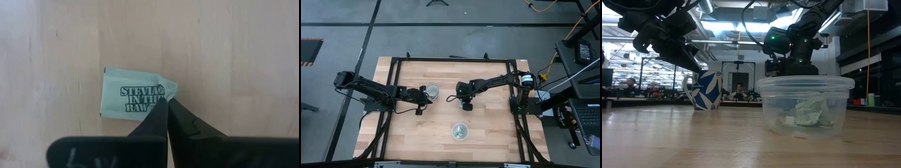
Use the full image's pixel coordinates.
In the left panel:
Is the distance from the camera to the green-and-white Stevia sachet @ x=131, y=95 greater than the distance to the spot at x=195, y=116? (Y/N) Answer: Y
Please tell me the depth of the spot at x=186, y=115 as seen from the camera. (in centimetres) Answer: Close to 8.0 centimetres.
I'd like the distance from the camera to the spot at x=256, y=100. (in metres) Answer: 0.093 metres, roughly.
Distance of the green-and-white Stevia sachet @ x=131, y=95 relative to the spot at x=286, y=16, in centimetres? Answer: Around 10.3 centimetres, point to point.
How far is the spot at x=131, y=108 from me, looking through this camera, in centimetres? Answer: The depth is 10.3 centimetres.
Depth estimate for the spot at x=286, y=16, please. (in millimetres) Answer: It's about 87 millimetres away.
